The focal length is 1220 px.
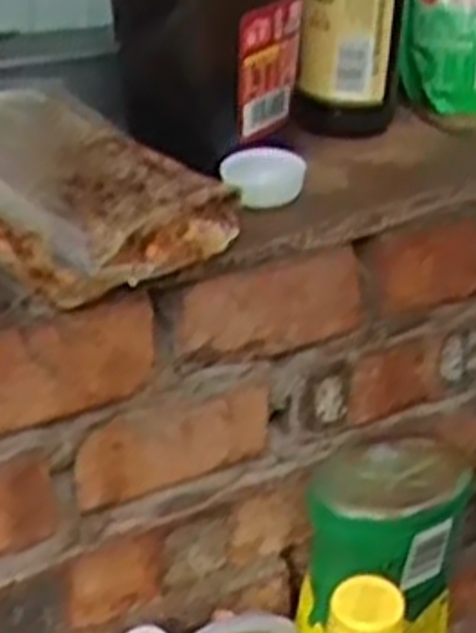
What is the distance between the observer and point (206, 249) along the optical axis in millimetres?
557

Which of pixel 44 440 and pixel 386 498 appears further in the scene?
pixel 386 498

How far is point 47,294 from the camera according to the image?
0.532 metres

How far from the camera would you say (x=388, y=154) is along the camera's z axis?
72.1cm

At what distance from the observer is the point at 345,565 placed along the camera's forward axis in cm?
62.5

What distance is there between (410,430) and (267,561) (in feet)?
0.367

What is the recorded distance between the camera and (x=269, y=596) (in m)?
0.697

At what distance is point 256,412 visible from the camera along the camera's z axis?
2.078 ft

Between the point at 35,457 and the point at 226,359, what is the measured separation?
108mm

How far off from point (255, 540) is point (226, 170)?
0.202 metres

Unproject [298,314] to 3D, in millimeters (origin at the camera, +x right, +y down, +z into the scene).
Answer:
(30, -1, 612)

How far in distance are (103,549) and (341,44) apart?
0.315 meters

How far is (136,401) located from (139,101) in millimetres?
184

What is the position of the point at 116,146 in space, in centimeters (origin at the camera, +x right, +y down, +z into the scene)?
(-6.0, -8.4, 61.7)

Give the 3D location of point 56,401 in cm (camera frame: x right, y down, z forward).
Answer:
(-8.1, 3.8, 55.0)

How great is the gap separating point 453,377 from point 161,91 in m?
0.235

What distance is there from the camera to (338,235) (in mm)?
627

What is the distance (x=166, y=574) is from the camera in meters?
0.638

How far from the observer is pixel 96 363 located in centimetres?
55.6
